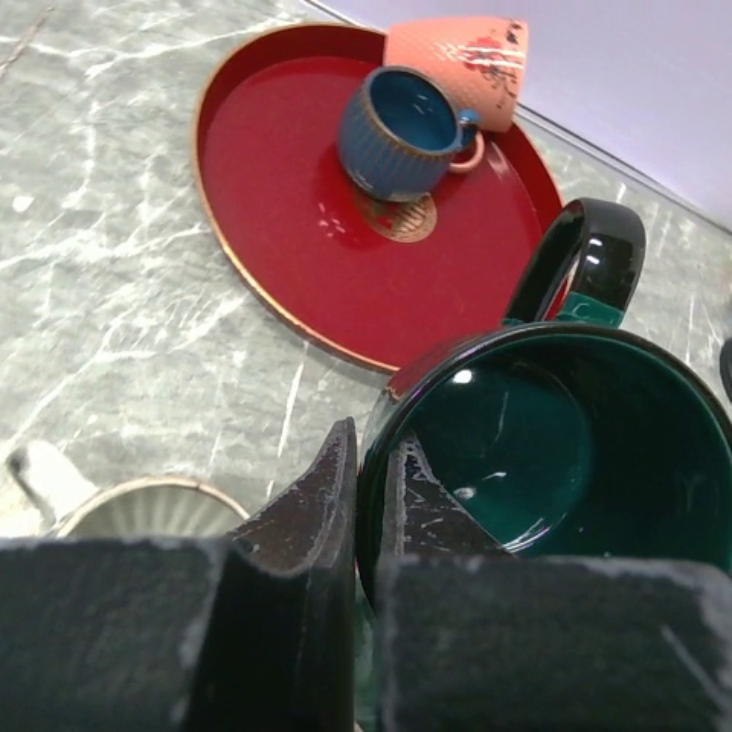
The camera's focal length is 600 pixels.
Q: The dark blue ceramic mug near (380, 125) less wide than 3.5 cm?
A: no
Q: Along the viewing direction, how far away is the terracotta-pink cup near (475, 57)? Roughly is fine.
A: 44 cm
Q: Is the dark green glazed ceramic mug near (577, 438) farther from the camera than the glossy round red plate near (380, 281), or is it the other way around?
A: the glossy round red plate
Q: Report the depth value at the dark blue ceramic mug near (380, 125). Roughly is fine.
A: 39 cm
